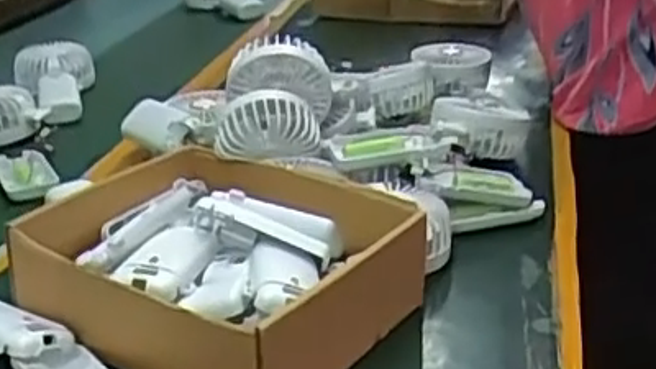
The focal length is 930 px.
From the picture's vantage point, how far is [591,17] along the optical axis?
911mm

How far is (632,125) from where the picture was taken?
2.856 feet

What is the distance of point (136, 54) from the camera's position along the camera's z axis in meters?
1.38

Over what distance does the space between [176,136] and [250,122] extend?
7.7 centimetres

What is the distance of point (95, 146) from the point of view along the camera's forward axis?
142.5 cm

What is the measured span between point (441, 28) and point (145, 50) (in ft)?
1.44

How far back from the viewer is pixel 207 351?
491mm

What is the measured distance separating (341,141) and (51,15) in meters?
0.78

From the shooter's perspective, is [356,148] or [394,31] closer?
[356,148]

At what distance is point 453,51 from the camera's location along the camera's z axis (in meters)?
1.00

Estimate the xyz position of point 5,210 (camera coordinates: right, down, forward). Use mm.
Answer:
(-270, 22, 789)

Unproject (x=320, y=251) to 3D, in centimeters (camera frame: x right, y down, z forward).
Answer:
(-0.5, 4.3, 59.4)

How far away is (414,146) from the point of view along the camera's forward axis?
2.370ft

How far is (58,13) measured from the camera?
1357 mm

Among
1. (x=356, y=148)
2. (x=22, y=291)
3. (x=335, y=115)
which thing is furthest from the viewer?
(x=335, y=115)

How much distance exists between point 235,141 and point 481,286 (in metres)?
0.22

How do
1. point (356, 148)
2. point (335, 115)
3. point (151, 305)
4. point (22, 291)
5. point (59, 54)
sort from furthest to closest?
point (59, 54), point (335, 115), point (356, 148), point (22, 291), point (151, 305)

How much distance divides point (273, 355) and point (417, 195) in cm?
23.4

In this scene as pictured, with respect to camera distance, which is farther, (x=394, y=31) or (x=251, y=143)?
(x=394, y=31)

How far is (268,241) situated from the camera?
592 mm

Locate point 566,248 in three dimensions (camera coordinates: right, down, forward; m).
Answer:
(0.180, 0.048, 0.690)

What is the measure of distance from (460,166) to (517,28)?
0.58m
